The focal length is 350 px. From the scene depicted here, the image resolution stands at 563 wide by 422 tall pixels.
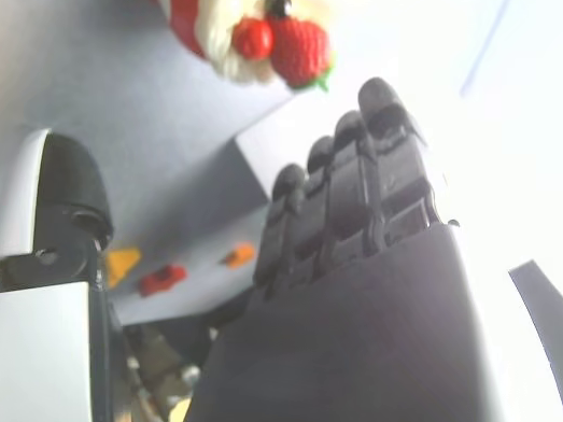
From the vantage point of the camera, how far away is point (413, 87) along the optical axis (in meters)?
0.248

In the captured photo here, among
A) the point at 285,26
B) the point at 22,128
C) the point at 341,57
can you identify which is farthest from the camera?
the point at 341,57

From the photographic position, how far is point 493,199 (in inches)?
8.68

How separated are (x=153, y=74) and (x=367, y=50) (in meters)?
0.157

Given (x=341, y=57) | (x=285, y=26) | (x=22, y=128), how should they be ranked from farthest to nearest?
(x=341, y=57)
(x=22, y=128)
(x=285, y=26)

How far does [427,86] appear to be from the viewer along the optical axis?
0.247 metres

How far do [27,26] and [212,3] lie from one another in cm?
7.6

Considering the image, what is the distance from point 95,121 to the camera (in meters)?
0.190

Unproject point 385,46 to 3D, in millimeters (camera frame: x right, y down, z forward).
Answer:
(76, -119, 261)

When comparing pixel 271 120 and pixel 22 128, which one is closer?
pixel 22 128

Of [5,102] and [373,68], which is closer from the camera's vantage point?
[5,102]

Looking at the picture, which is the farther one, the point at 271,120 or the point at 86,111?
the point at 271,120

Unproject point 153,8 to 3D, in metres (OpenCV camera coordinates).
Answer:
(-0.055, -0.087, 0.154)

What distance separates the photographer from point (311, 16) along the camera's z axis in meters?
0.129

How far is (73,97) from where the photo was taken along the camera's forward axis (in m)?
0.171

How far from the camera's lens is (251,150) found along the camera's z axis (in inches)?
10.34

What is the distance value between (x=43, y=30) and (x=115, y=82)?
4.0 cm

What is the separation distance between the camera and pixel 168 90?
198mm

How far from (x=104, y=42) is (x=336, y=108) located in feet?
0.503

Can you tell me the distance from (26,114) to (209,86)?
0.306 feet

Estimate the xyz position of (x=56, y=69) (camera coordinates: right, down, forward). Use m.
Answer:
(-0.097, -0.061, 0.155)

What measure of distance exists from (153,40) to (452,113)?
189 millimetres

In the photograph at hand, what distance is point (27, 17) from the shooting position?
0.131m
